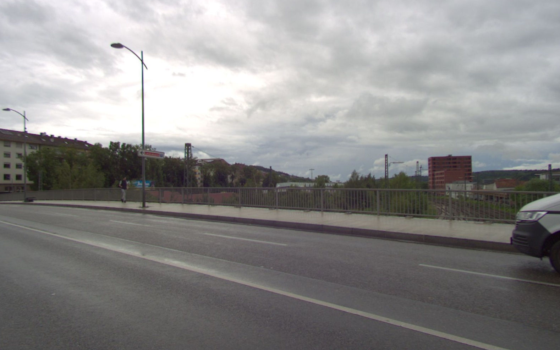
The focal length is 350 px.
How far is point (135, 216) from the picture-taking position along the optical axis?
651 inches

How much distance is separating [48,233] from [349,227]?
8.78m

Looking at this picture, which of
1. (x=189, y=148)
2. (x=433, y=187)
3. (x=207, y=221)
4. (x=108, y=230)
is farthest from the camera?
(x=189, y=148)

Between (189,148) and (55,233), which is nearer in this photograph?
(55,233)

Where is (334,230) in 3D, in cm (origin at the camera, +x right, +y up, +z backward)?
(164, -166, -1092)

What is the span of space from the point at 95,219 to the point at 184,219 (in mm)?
3682

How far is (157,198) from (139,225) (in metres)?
10.5

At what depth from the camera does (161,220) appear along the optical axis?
1448 centimetres

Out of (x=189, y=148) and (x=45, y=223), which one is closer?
(x=45, y=223)

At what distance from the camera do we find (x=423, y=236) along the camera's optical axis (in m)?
9.31

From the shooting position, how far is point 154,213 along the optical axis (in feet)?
57.2

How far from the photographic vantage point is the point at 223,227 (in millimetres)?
11845

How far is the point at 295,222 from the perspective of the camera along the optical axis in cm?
1193

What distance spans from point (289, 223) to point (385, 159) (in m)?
51.6

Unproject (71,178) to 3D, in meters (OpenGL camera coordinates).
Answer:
(-30.79, -0.49, -51.04)

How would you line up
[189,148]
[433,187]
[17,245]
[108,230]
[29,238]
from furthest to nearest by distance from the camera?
[189,148], [433,187], [108,230], [29,238], [17,245]

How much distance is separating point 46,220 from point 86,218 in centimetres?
145

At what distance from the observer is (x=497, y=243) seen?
8.31 metres

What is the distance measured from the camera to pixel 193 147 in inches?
1272

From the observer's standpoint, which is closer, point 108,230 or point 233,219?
point 108,230

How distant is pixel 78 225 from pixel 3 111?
28.2 m

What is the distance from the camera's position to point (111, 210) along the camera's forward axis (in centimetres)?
2013

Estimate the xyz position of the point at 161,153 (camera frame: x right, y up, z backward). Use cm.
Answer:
(-681, 119, -1995)
